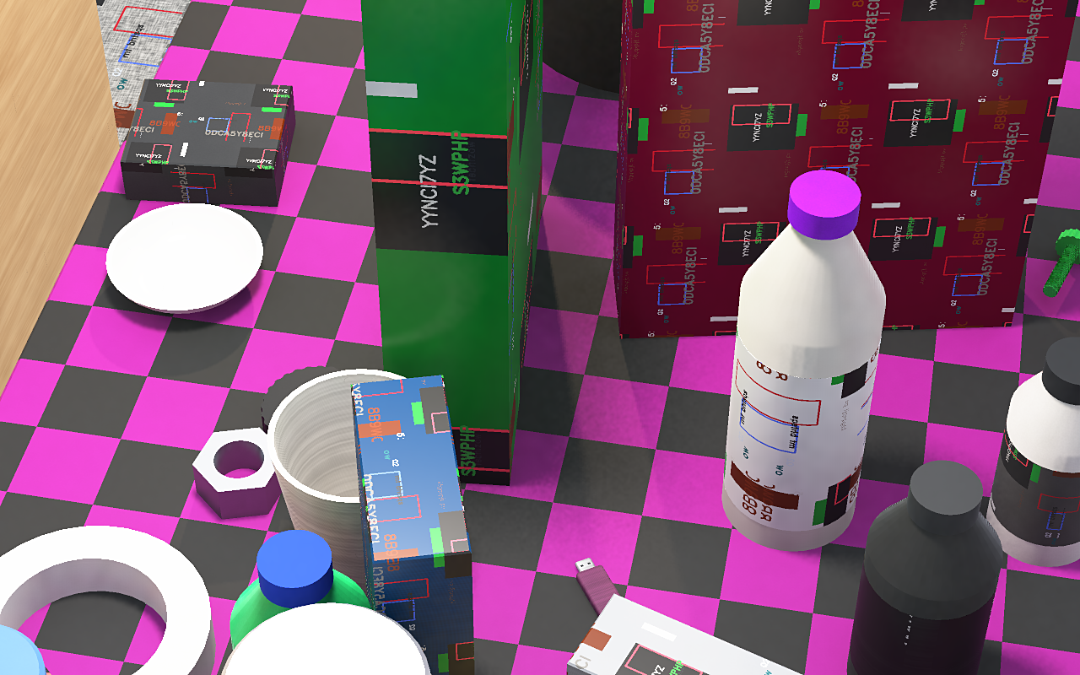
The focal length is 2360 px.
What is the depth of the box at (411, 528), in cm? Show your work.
Actual size ≈ 4.0 cm
Edges: (362, 532), (467, 524)
Apparent size = √((467 − 362)² + (532 − 524)²) = 105 px
Depth = focal length × actual size ÷ apparent size = 2360 × 4.0 ÷ 105 = 89.9 cm
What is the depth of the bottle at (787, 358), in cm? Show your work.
Actual size ≈ 6.3 cm
Edges: (734, 353), (876, 367)
Apparent size = √((876 − 734)² + (367 − 353)²) = 143 px
Depth = focal length × actual size ÷ apparent size = 2360 × 6.3 ÷ 143 = 104.0 cm
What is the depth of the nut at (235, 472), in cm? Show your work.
Actual size ≈ 4.3 cm
Edges: (231, 430), (241, 516)
Apparent size = √((241 − 231)² + (516 − 430)²) = 87 px
Depth = focal length × actual size ÷ apparent size = 2360 × 4.3 ÷ 87 = 116.6 cm
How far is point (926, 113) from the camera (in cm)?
111.5
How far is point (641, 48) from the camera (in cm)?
107.9
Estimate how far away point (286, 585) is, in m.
0.933
